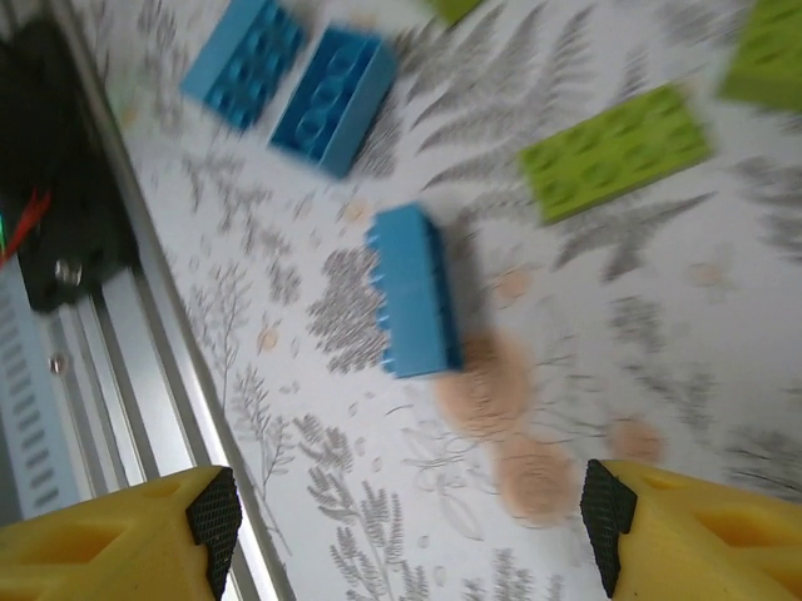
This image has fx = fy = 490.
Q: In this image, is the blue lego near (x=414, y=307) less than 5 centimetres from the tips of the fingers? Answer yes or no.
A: no
